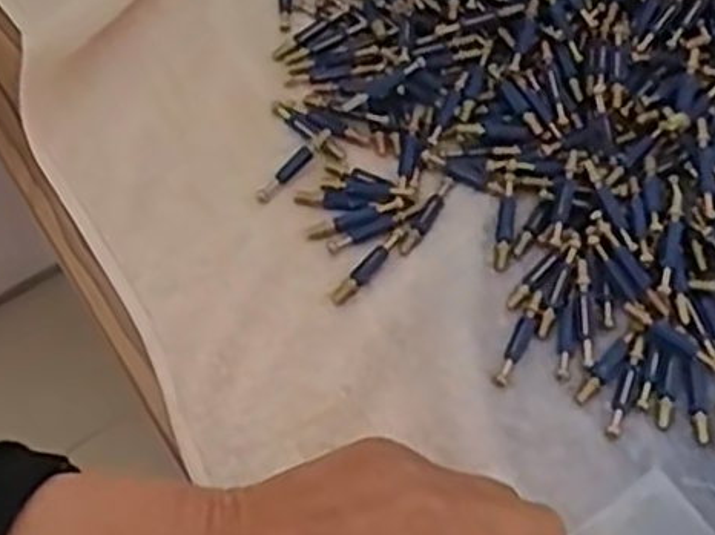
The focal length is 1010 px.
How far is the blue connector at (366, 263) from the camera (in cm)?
39.4
